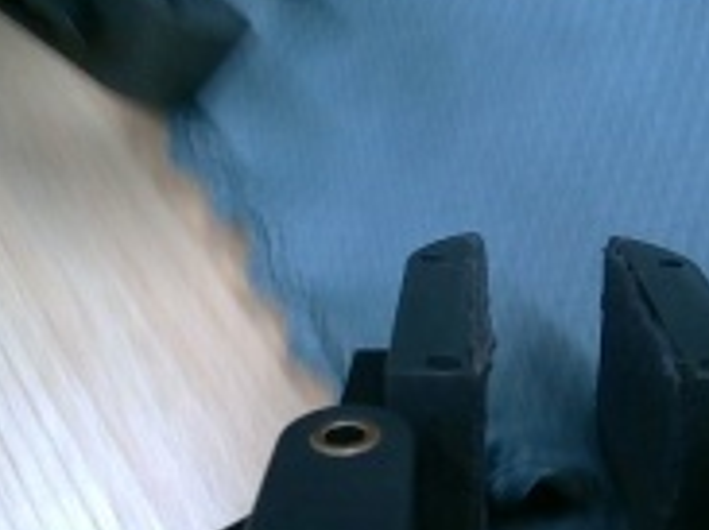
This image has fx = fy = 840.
Which lies at a shorter distance from the camera: the spot at column 668, row 381 or the spot at column 676, row 117?
Answer: Of the spot at column 668, row 381 and the spot at column 676, row 117, nearest the camera position is the spot at column 668, row 381.
Tell me the distance between the camera and the spot at column 540, row 365.
Answer: The picture puts the spot at column 540, row 365 at a depth of 10.2 cm.
I'm trying to figure out how much farther back the spot at column 226, row 59 is than the spot at column 447, row 412. Any idea?
Answer: Measured from the camera, the spot at column 226, row 59 sits behind the spot at column 447, row 412 by 6.4 cm.
How much is the distance from the spot at column 668, row 381 to the spot at column 257, row 249?
Answer: The 3D distance between the spot at column 668, row 381 and the spot at column 257, row 249 comes to 7.1 cm.
